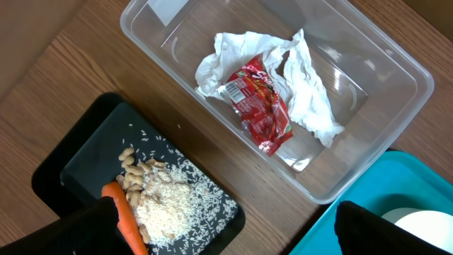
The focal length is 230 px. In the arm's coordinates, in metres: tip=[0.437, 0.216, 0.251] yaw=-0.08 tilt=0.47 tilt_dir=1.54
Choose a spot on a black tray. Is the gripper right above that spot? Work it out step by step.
Black tray: pixel (68, 180)
Going straight down, the gripper lands at: (231, 153)
Gap right in the image ≈ -0.257 m
Gap up in the image ≈ -0.047 m
Image right, in the arm's axes = (cos(yaw), sin(yaw)) = (cos(-0.08), sin(-0.08)) = (0.997, -0.080)
Image up, in the arm's axes = (-sin(yaw), cos(yaw)) = (0.080, 0.997)
Move = gap right × image right + gap up × image up = -0.257 × (0.997, -0.080) + (-0.047) × (0.080, 0.997) = (-0.260, -0.026) m
New position = tip + move = (0.437, 0.216) + (-0.260, -0.026) = (0.177, 0.190) m
Distance to move = √((-0.260)² + (-0.026)²) = 0.261 m
Lined up (within 0.02 m)? 0.261 ≥ 0.02, so no
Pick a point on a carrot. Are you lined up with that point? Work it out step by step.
Carrot: pixel (112, 190)
Going straight down, the gripper lands at: (231, 153)
Gap right in the image ≈ -0.172 m
Gap up in the image ≈ -0.055 m
Image right, in the arm's axes = (cos(yaw), sin(yaw)) = (cos(-0.08), sin(-0.08)) = (0.997, -0.080)
Image up, in the arm's axes = (-sin(yaw), cos(yaw)) = (0.080, 0.997)
Move = gap right × image right + gap up × image up = -0.172 × (0.997, -0.080) + (-0.055) × (0.080, 0.997) = (-0.176, -0.041) m
New position = tip + move = (0.437, 0.216) + (-0.176, -0.041) = (0.261, 0.175) m
Distance to move = √((-0.176)² + (-0.041)²) = 0.181 m
Lined up (within 0.02 m)? 0.181 ≥ 0.02, so no
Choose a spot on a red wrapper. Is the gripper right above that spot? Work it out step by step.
Red wrapper: pixel (249, 87)
Going straight down, the gripper lands at: (231, 153)
Gap right in the image ≈ 0.023 m
Gap up in the image ≈ 0.090 m
Image right, in the arm's axes = (cos(yaw), sin(yaw)) = (cos(-0.08), sin(-0.08)) = (0.997, -0.080)
Image up, in the arm's axes = (-sin(yaw), cos(yaw)) = (0.080, 0.997)
Move = gap right × image right + gap up × image up = 0.023 × (0.997, -0.080) + 0.090 × (0.080, 0.997) = (0.030, 0.088) m
New position = tip + move = (0.437, 0.216) + (0.030, 0.088) = (0.467, 0.304) m
Distance to move = √(0.030² + 0.088²) = 0.093 m
Lined up (within 0.02 m)? 0.093 ≥ 0.02, so no
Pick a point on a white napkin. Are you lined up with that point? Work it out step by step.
White napkin: pixel (301, 89)
Going straight down, the gripper lands at: (231, 153)
Gap right in the image ≈ 0.095 m
Gap up in the image ≈ 0.092 m
Image right, in the arm's axes = (cos(yaw), sin(yaw)) = (cos(-0.08), sin(-0.08)) = (0.997, -0.080)
Image up, in the arm's axes = (-sin(yaw), cos(yaw)) = (0.080, 0.997)
Move = gap right × image right + gap up × image up = 0.095 × (0.997, -0.080) + 0.092 × (0.080, 0.997) = (0.102, 0.084) m
New position = tip + move = (0.437, 0.216) + (0.102, 0.084) = (0.539, 0.300) m
Distance to move = √(0.102² + 0.084²) = 0.132 m
Lined up (within 0.02 m)? 0.132 ≥ 0.02, so no
